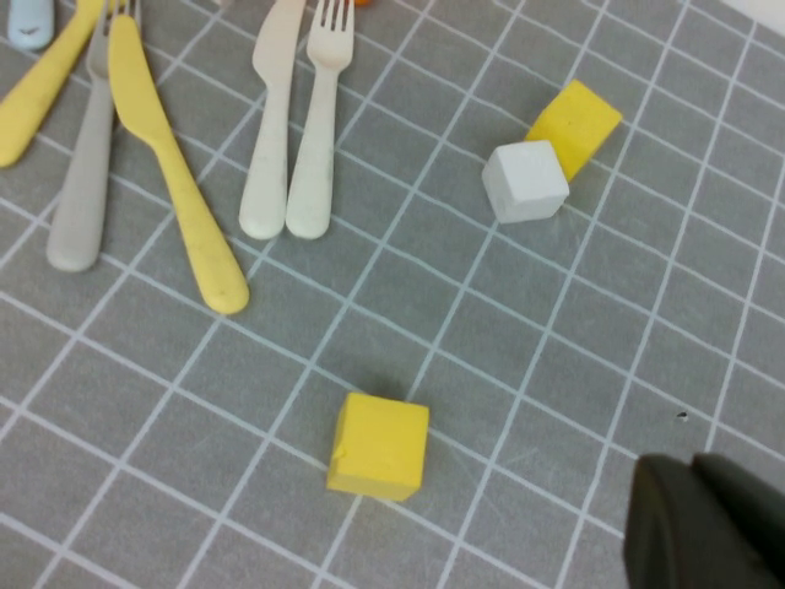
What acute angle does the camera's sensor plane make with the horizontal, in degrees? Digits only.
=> 28
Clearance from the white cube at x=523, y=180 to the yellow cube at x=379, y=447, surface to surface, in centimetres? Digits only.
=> 13.1
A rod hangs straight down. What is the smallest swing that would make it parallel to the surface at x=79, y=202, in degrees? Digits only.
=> 88
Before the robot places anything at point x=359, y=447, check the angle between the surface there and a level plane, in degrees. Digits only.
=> 2
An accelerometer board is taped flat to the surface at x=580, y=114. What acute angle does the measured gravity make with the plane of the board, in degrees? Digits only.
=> 85
